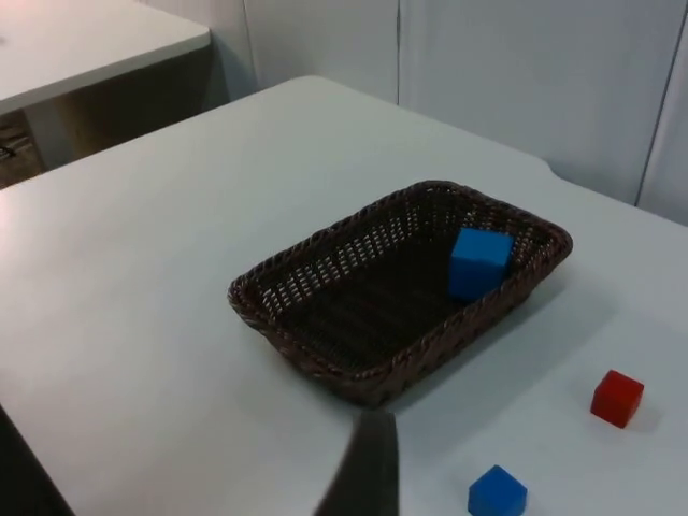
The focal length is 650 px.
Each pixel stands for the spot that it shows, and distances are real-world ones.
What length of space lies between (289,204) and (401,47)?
325 millimetres

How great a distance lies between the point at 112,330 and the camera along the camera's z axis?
0.67 metres

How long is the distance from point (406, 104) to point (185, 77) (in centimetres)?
66.4

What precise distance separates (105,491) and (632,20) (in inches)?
27.62

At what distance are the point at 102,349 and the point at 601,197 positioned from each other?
2.029ft

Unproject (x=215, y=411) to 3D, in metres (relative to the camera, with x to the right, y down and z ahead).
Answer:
(-0.112, 0.118, 0.578)

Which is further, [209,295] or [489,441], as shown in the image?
[209,295]

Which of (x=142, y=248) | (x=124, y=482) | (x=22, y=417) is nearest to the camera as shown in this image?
(x=124, y=482)

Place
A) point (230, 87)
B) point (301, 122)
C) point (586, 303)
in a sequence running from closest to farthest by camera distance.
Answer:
1. point (586, 303)
2. point (301, 122)
3. point (230, 87)

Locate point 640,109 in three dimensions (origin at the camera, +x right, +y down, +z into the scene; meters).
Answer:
(0.344, -0.194, 0.765)

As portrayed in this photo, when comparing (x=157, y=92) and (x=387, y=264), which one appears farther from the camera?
(x=157, y=92)

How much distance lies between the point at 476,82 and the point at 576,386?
496 millimetres

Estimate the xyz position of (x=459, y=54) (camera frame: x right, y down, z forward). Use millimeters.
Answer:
(162, -309, 914)

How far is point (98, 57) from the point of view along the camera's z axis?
1273mm

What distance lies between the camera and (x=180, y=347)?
25.39 inches

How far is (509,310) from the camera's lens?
0.64 m

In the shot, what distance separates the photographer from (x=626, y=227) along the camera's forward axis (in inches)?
30.67

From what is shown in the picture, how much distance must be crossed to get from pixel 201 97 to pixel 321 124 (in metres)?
0.57

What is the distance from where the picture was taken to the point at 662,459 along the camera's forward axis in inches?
20.48

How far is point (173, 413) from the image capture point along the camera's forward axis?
578mm

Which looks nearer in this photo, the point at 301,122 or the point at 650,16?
the point at 650,16

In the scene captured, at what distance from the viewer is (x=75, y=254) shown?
78.1 centimetres

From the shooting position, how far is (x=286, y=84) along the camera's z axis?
3.857 feet
